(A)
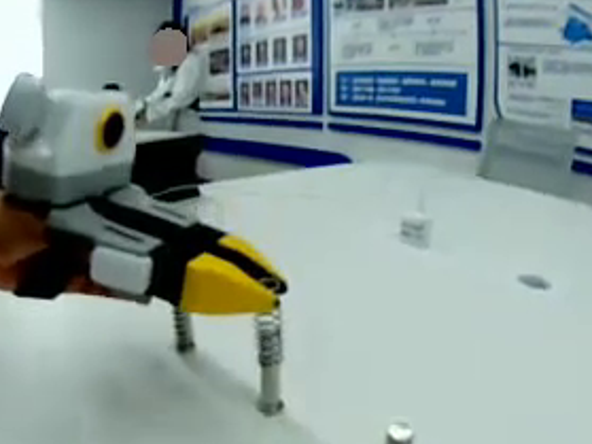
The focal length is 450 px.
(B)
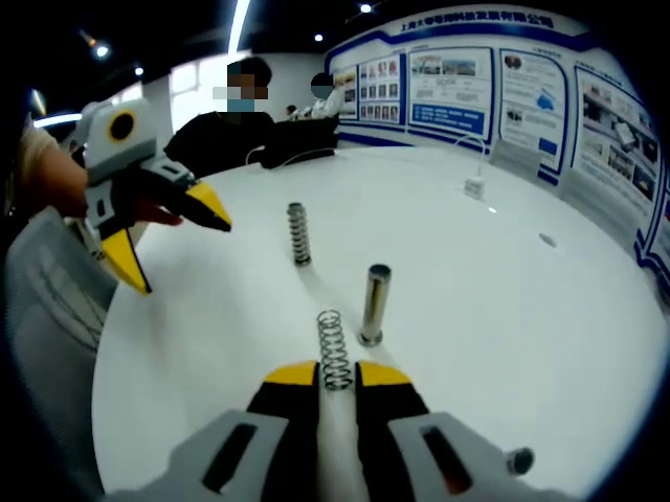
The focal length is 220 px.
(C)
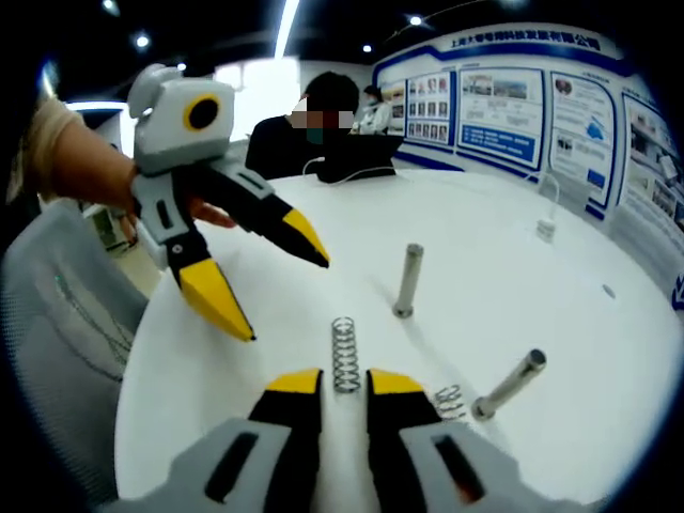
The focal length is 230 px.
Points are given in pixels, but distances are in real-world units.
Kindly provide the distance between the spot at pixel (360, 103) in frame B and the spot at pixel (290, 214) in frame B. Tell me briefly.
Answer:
My estimate is 379 cm.
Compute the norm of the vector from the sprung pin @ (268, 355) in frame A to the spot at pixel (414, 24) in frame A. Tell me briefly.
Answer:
About 256 cm apart.
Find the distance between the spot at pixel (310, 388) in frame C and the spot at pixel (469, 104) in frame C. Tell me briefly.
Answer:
Close to 294 cm.
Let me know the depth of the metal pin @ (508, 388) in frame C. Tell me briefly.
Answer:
Looks like 7 cm.
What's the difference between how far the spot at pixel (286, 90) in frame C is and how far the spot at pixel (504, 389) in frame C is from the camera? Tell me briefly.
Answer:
My estimate is 316 cm.
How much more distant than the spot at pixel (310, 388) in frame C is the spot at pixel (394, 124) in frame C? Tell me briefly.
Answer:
Close to 330 cm.
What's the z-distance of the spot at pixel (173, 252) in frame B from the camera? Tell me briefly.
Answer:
I'd estimate 22 cm.
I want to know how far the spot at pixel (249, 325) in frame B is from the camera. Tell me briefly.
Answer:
Estimated at 14 cm.
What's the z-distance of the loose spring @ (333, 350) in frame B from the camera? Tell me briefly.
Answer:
Its depth is about 13 cm.
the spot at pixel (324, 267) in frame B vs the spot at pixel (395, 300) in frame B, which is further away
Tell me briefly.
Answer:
The spot at pixel (324, 267) in frame B, I'd say.
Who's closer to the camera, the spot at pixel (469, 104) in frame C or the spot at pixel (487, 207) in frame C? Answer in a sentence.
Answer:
It looks like the spot at pixel (487, 207) in frame C is nearer.
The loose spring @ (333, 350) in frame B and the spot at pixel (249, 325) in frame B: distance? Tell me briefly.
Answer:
Close to 6 cm.
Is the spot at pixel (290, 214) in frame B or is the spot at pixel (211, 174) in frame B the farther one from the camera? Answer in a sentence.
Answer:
The spot at pixel (211, 174) in frame B, it's more distant.
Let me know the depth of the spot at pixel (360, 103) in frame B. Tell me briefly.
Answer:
I'd estimate 297 cm.
